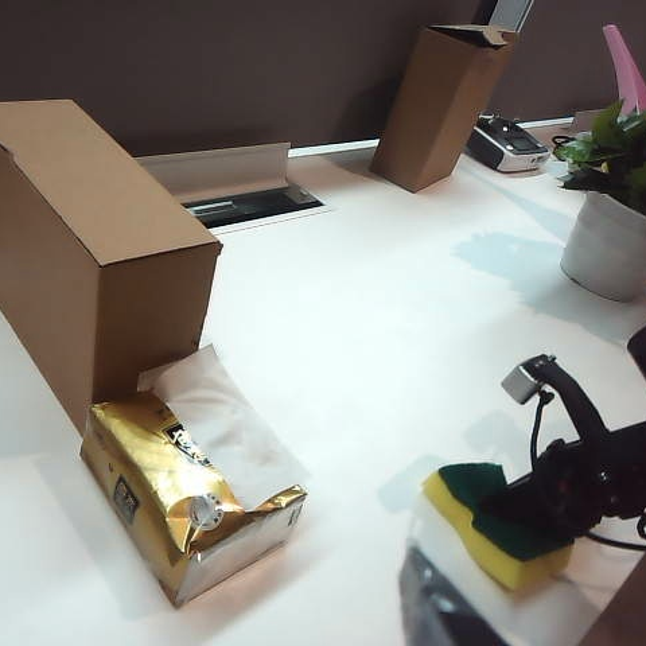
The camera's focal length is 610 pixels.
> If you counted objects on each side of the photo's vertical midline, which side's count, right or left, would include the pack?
left
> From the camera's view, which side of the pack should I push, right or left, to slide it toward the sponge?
left
